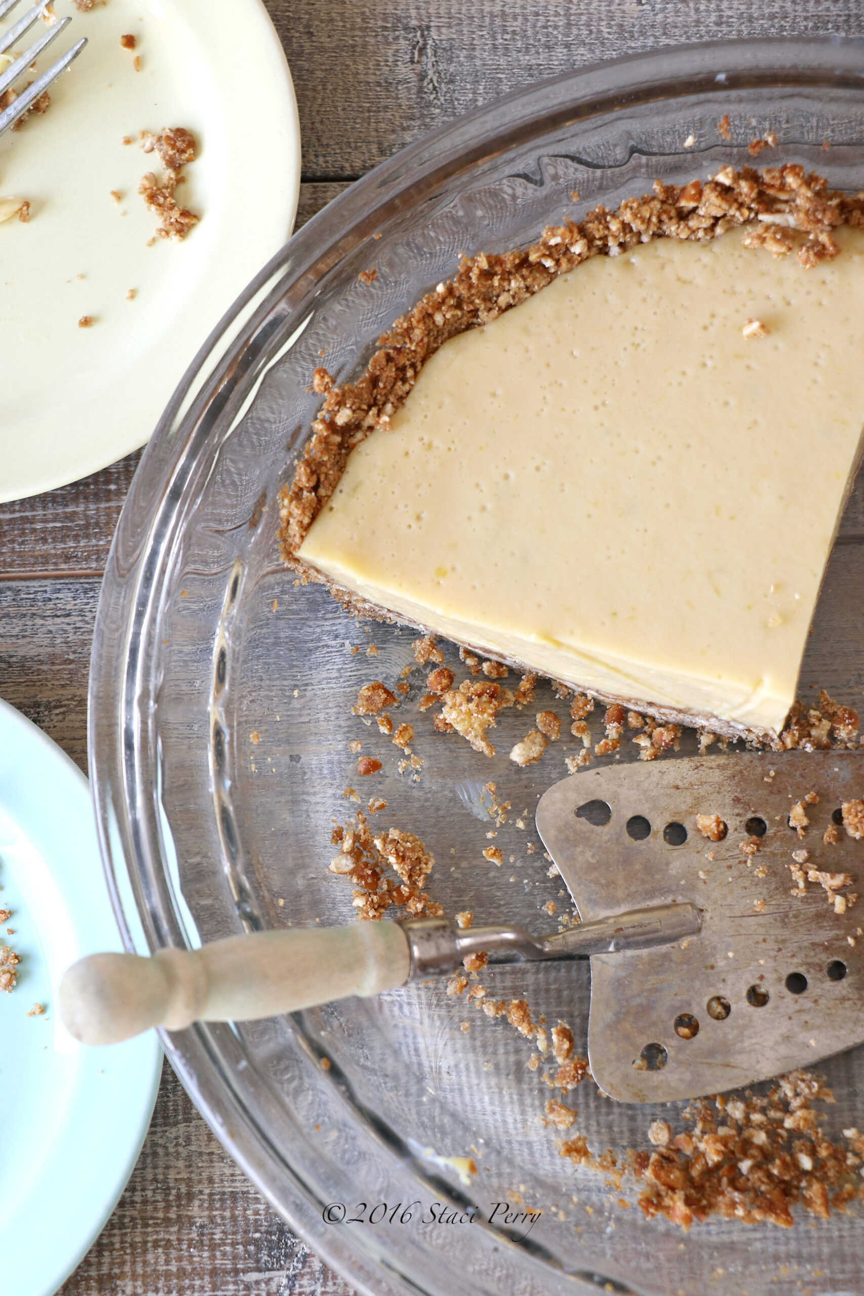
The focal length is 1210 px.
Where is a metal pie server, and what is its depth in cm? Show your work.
Pixel: (318, 966)
Edge pixels: (64, 1002), (696, 919)
Apparent size = √((696 − 64)² + (1002 − 919)²) = 637 px
Real size ≈ 11.8 cm
Depth = focal length × real size ÷ apparent size = 1210 × 11.8 ÷ 637 = 22.4 cm
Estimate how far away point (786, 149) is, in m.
0.297
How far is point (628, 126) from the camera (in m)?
0.298
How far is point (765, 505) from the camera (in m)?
0.289
